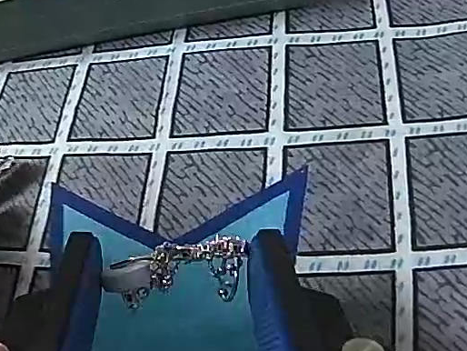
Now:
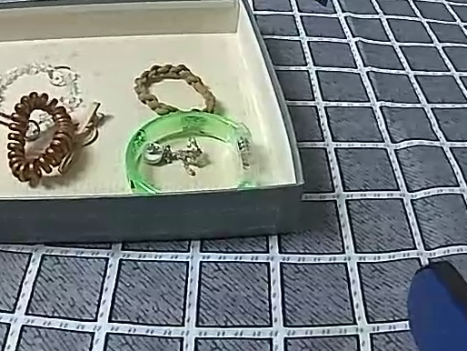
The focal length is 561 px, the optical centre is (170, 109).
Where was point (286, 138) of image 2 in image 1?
out of view
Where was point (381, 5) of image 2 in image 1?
out of view
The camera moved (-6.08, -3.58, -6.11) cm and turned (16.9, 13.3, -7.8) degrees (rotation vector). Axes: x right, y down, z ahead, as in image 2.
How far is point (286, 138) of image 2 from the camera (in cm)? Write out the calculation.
Same point in image 1: out of view, so can't triangulate
Estimated depth ≈ 29.7 cm
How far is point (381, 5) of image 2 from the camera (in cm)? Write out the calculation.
Same point in image 1: out of view, so can't triangulate
Estimated depth ≈ 48.9 cm
